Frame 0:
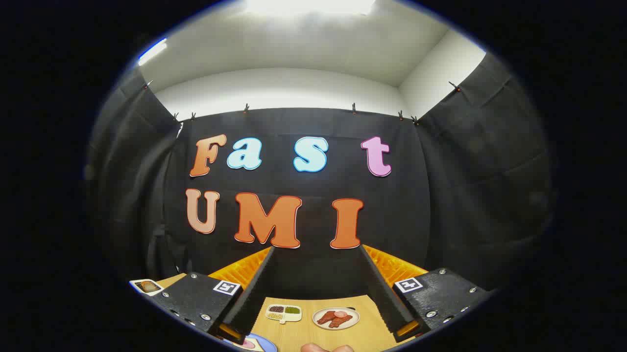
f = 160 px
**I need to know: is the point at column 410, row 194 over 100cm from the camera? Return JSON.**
{"answer": false}

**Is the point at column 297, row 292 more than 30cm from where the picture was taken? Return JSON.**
{"answer": true}

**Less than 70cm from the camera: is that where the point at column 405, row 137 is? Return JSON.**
{"answer": false}

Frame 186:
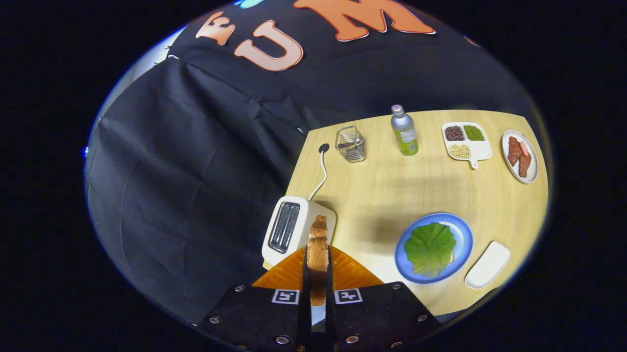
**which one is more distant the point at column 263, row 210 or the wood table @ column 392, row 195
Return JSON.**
{"answer": "point at column 263, row 210"}

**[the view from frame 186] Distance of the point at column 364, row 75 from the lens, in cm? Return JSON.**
{"answer_cm": 48.1}

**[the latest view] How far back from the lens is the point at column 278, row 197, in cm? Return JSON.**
{"answer_cm": 105.7}

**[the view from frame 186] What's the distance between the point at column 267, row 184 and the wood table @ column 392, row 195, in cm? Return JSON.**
{"answer_cm": 79.4}

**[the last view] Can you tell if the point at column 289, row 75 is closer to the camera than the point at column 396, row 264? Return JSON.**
{"answer": false}

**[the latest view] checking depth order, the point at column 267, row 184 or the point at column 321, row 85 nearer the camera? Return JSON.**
{"answer": "point at column 321, row 85"}

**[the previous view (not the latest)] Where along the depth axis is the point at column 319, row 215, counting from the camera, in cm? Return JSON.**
{"answer_cm": 80.1}

